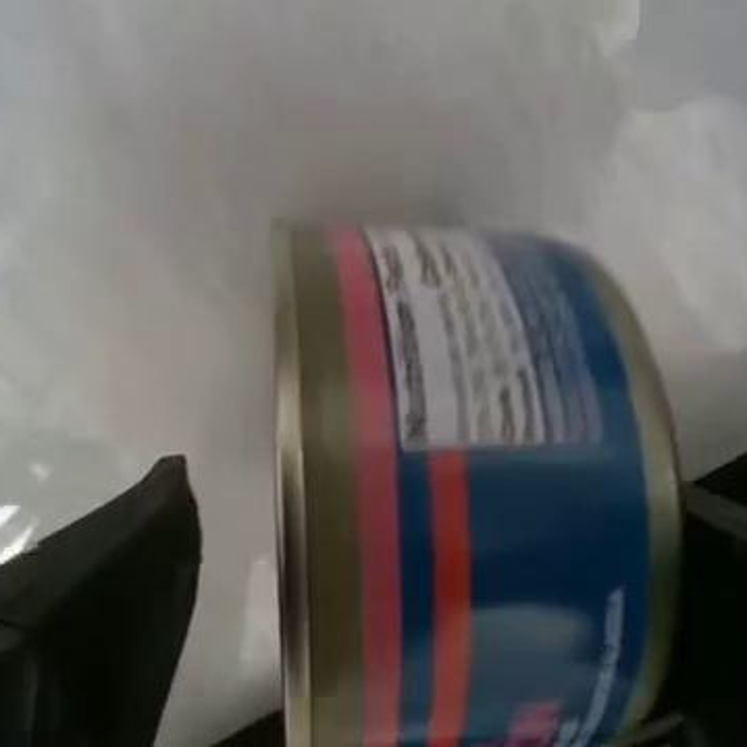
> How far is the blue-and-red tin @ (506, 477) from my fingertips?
35mm
